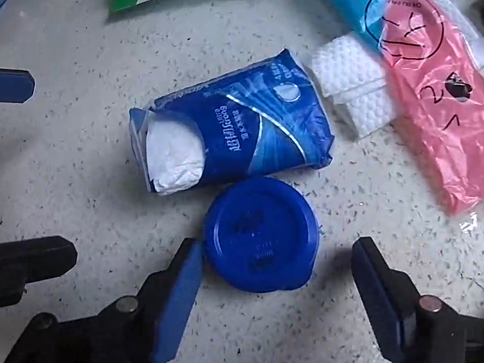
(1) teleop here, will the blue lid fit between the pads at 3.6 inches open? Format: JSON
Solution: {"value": true}
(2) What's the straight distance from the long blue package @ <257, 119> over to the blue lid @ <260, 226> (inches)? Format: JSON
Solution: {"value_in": 1.5}
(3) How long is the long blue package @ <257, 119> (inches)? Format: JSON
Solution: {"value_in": 2.8}
